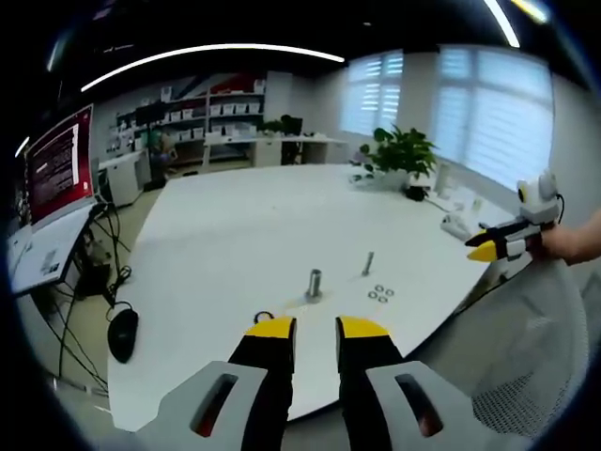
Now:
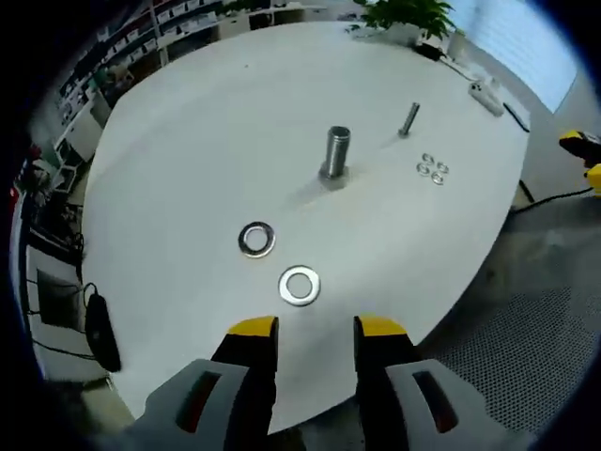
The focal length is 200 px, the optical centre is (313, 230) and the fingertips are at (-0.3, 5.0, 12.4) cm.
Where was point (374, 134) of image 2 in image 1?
[344, 273]
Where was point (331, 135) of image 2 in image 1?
[312, 274]
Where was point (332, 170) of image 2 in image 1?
[312, 292]
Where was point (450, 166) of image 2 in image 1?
[395, 291]
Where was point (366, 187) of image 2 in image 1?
[333, 303]
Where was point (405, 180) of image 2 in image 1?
[358, 301]
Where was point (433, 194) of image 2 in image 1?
[376, 309]
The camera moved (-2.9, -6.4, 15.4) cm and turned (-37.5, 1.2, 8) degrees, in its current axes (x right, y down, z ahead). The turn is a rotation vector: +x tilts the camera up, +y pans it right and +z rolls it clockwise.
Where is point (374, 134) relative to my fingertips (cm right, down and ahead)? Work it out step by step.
Match in image 1: (344, 273)
Lens distortion: too large to triangulate
Estimated depth ≈ 24.2 cm
Right of the camera ≈ 8.4 cm
Down from the camera ≈ -13.1 cm
Offset = (right, down, depth) - fingertips = (8.4, -13.1, 24.2) - (-0.3, 5.0, 12.4) = (8.7, -18.1, 11.8) cm
Between the fingers? no
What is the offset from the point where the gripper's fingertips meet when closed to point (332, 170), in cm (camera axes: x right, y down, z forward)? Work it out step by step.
Match in image 1: (312, 292)
Lens distortion: small
With the camera's turn undone = (312, 292) rotated by (37.5, -1.2, -8) degrees = (307, 156)
Disparity in x = 307 - 332 = -25 px
Pixels from centre = 307 - 313 = -6 px
Depth = (focal length · move right - pixels from centre · move ahead) / disparity = (200 · (-2.9) - (-6) · 15.4) / (-25) = (-580 - (-92.4)) / (-25) = -487.6 / (-25) = 19.5 cm
Right of the camera ≈ 2.0 cm
Down from the camera ≈ -6.0 cm
Offset = (right, down, depth) - fingertips = (2.0, -6.0, 19.5) - (-0.3, 5.0, 12.4) = (2.3, -11.0, 7.1) cm
Between the fingers? no
